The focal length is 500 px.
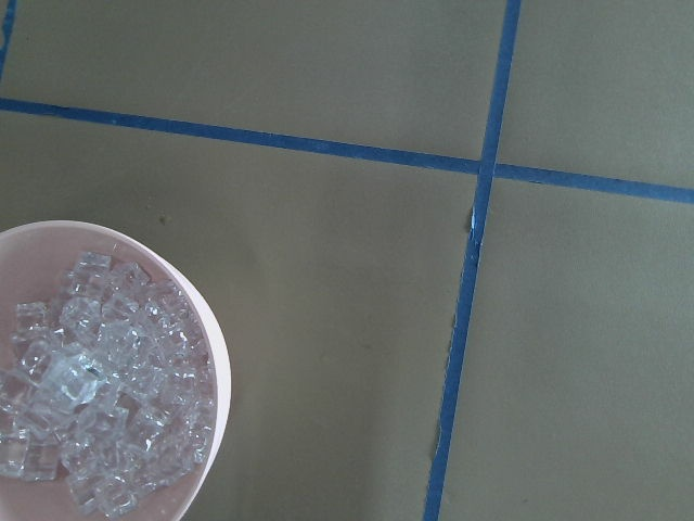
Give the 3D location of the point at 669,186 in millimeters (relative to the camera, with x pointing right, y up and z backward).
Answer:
(222, 50, -345)

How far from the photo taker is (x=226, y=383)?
0.983ft

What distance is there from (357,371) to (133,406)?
0.152 meters

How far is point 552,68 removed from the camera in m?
0.361

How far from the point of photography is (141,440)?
332 millimetres

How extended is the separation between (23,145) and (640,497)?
1.730 ft

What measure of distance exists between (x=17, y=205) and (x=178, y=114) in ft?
0.493

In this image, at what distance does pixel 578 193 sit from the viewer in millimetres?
352

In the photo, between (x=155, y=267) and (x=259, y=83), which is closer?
(x=155, y=267)

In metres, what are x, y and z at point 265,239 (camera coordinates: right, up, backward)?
(-0.062, 0.015, -0.376)

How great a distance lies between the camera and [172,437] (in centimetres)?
32.7

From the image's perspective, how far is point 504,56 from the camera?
36.6cm

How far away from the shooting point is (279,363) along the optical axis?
14.44 inches

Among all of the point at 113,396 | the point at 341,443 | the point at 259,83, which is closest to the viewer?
the point at 113,396

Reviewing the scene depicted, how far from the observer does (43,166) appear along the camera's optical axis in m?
0.402

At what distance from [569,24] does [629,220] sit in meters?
0.148

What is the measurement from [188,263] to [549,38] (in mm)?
314

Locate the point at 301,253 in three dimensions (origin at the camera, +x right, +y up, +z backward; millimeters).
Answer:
(-34, 4, -372)

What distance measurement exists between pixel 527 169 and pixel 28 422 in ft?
1.264

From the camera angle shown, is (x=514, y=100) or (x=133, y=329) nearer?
(x=133, y=329)

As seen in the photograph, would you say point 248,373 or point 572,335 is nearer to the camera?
point 572,335

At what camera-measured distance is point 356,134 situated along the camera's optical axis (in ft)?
1.227

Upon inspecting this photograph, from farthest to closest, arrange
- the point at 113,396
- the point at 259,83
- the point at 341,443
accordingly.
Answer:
the point at 259,83 > the point at 341,443 > the point at 113,396
